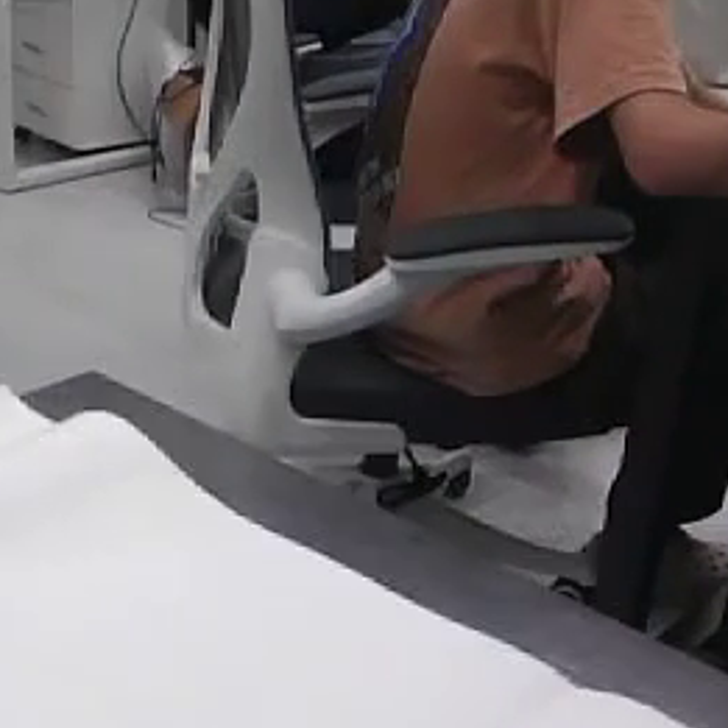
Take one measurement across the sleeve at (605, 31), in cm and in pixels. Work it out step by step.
Real size ≈ 10.9 cm
Edges: (550, 35), (673, 28)
Size in pixels = √((673 − 550)² + (35 − 28)²) = 123 px
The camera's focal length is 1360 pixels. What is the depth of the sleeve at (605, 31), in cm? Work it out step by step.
Depth = focal length × real size ÷ size in pixels = 1360 × 10.9 ÷ 123 = 120.5 cm
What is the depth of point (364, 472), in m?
1.735
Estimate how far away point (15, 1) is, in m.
3.151
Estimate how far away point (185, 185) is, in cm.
312.3
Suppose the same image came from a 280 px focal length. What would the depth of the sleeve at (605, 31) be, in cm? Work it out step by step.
Depth = focal length × real size ÷ size in pixels = 280 × 10.9 ÷ 123 = 24.8 cm
